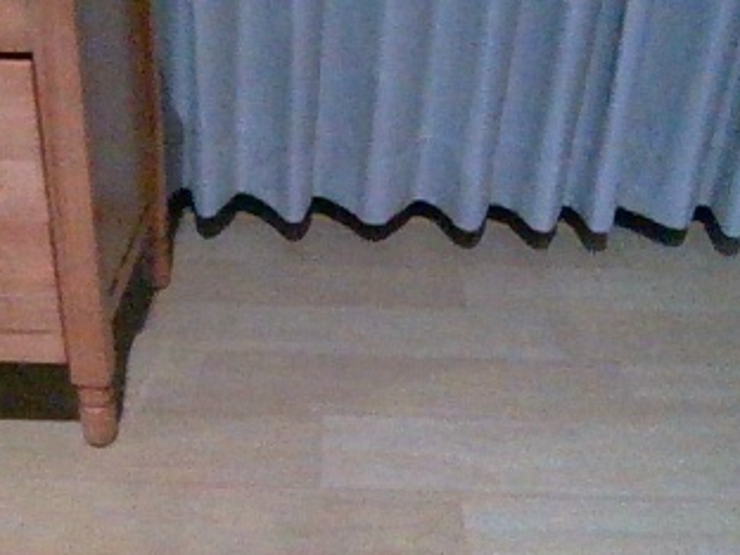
camera range to the surface at (513, 551) - 0.88 meters
camera range to the surface at (143, 487) - 0.91 meters
camera range to the surface at (266, 124) - 1.25 meters
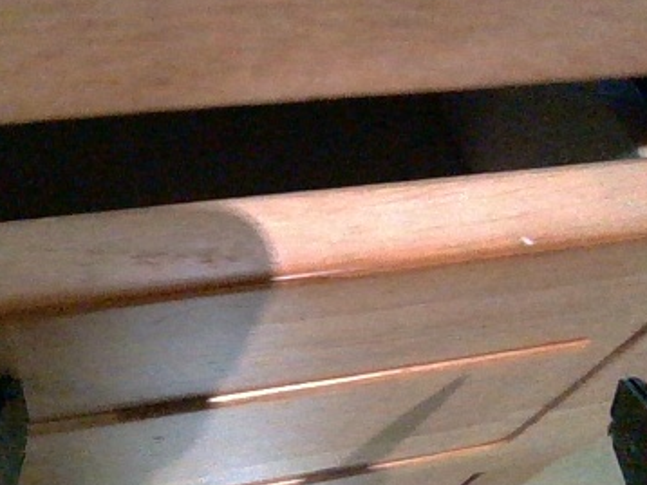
camera range to the surface at (541, 417) - 0.17 meters
camera range to the surface at (309, 292) - 0.09 meters
camera range to the surface at (170, 9) - 0.08 meters
